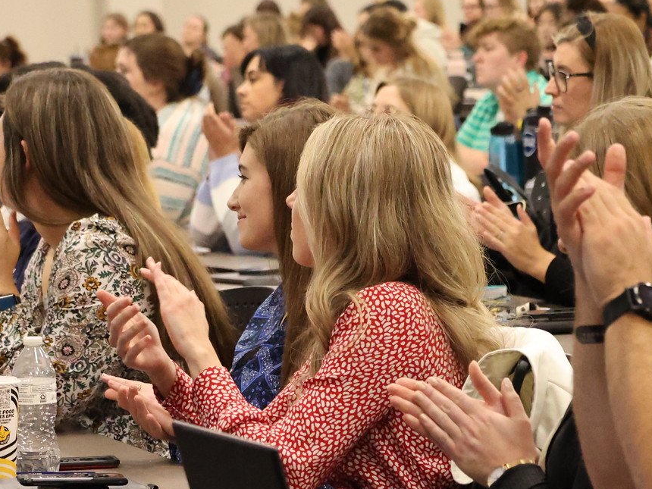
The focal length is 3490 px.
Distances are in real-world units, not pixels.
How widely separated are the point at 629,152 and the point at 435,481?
26.2 inches

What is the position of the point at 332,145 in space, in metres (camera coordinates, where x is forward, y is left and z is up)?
(4.91, -0.01, 0.14)

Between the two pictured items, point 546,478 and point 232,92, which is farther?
point 232,92

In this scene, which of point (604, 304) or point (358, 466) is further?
point (358, 466)

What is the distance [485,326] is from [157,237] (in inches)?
47.9

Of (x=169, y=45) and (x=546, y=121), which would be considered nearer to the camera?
(x=546, y=121)

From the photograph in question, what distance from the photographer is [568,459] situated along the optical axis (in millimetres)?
4157

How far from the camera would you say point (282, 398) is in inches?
195

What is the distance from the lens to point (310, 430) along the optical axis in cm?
462

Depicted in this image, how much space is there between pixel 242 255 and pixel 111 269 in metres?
5.35

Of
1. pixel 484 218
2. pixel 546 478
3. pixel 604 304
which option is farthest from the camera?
pixel 484 218

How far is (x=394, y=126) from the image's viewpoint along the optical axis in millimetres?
4941

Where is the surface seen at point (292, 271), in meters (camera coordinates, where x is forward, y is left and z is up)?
(5.39, 0.05, -0.04)

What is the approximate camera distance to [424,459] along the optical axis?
188 inches

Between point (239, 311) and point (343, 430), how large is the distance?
9.80 ft

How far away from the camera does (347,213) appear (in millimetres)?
4892

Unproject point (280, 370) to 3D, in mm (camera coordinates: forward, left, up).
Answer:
(5514, 72, -199)

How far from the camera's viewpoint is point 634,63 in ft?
29.5

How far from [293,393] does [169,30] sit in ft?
80.4

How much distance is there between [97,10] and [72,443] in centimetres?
2394

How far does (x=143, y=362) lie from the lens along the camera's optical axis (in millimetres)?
5100

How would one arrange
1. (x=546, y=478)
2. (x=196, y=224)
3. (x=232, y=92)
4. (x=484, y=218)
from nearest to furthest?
(x=546, y=478) < (x=484, y=218) < (x=196, y=224) < (x=232, y=92)

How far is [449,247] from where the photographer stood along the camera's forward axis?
490 cm
